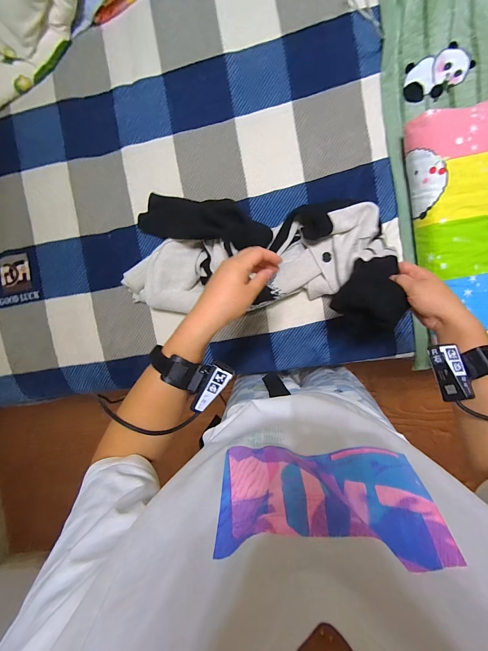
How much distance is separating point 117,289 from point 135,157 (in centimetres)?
32.2

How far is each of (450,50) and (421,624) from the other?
0.897 meters

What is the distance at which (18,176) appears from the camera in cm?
75.4

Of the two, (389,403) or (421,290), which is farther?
(389,403)

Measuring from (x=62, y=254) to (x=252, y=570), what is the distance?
816mm

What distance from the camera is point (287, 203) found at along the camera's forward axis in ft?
2.205

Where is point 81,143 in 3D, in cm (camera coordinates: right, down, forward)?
(-40.4, -45.4, 72.5)

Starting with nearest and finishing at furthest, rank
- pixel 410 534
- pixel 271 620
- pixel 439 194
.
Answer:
1. pixel 271 620
2. pixel 410 534
3. pixel 439 194

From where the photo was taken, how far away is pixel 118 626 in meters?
0.175

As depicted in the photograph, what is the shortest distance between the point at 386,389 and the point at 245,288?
1140mm

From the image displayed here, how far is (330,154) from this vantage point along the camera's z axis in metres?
0.653

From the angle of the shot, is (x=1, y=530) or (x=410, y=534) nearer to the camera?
(x=410, y=534)

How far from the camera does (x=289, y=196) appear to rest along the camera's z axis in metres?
0.674

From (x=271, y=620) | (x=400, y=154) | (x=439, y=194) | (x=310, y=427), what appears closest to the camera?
(x=271, y=620)

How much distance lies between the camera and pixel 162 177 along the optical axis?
701 mm

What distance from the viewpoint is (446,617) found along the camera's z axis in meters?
0.154

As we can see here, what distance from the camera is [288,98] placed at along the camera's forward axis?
2.175 feet

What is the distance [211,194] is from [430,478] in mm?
671

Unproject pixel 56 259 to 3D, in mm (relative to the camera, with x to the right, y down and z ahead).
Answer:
(-487, -170, 756)

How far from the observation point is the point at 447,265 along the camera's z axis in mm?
567

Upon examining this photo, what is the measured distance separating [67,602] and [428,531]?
0.806ft

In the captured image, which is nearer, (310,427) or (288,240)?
(310,427)

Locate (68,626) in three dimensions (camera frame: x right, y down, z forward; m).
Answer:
(-0.106, 0.182, 0.176)
